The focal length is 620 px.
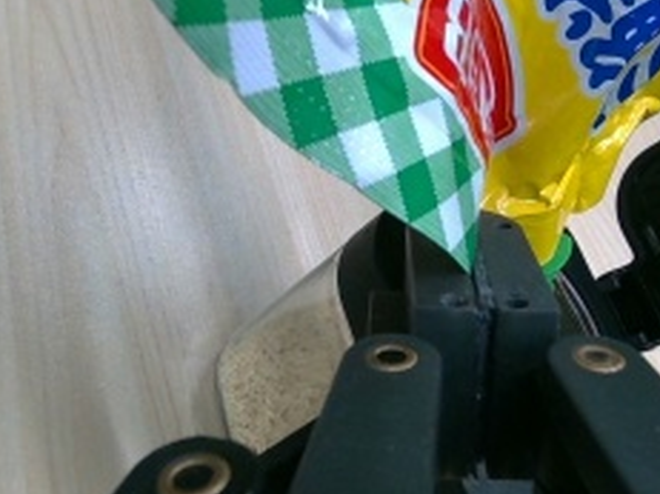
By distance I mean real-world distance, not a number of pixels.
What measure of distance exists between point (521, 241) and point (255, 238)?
0.130m

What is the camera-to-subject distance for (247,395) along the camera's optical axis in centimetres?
16.5

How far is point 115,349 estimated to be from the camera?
0.559 feet

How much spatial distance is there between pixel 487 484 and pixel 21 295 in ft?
0.416

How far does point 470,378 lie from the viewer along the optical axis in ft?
0.261

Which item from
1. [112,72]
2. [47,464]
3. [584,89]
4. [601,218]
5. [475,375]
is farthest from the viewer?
[601,218]

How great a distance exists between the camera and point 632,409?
2.38 inches

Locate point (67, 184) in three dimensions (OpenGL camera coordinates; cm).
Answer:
(-7.3, 1.8, -18.4)

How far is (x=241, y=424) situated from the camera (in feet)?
0.550

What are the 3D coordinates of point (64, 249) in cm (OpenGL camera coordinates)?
(-7.0, 0.0, -17.5)

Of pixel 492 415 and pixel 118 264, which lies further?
pixel 118 264

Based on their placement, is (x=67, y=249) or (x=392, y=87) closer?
(x=392, y=87)

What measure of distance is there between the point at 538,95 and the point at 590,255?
9.98 inches

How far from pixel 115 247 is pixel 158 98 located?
59mm

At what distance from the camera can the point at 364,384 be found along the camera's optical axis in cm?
6.8

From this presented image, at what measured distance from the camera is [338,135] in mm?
71

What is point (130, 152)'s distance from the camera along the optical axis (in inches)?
7.87

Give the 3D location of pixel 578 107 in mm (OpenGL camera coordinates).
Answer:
(45, 26, -108)

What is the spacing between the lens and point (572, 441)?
0.062 metres

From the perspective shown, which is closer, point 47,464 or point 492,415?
point 492,415

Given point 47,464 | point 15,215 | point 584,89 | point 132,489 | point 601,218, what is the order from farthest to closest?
point 601,218 > point 15,215 > point 47,464 > point 584,89 > point 132,489

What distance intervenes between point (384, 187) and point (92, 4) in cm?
18.3
